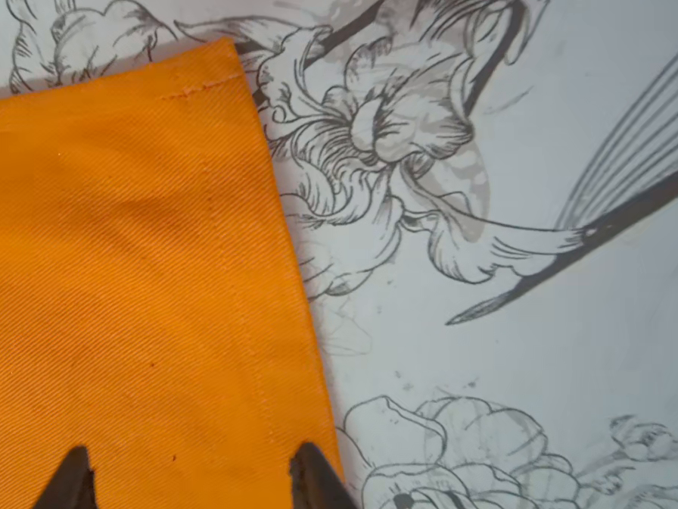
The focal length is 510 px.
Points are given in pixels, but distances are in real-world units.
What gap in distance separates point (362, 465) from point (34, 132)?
15.8 centimetres

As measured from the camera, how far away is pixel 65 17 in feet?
0.455

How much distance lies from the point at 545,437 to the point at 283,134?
0.127 metres

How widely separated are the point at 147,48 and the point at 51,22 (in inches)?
1.30

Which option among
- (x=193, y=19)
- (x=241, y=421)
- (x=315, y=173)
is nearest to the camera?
(x=193, y=19)

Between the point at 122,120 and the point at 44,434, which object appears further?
the point at 44,434

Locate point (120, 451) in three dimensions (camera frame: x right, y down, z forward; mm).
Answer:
(-83, 70, 188)

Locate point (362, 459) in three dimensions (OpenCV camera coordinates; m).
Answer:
(0.005, 0.066, 0.198)

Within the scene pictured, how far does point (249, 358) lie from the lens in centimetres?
18.1

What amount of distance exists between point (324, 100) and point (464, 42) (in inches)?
1.66

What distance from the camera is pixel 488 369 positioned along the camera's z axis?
0.192 meters

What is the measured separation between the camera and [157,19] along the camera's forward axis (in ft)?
0.470

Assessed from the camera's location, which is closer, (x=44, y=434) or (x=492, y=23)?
(x=492, y=23)

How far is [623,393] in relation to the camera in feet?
0.653

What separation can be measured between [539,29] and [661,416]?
121mm

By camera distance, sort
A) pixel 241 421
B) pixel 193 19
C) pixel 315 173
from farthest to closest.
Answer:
pixel 241 421 > pixel 315 173 > pixel 193 19

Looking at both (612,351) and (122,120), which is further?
(612,351)

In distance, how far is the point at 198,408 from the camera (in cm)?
18.6

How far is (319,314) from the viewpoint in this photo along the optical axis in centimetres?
18.0

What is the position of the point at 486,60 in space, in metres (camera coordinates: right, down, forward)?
(0.041, -0.053, 0.161)

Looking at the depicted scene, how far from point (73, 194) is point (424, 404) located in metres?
0.136

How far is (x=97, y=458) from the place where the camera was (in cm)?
18.7

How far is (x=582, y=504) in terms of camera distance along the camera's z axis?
0.691 ft
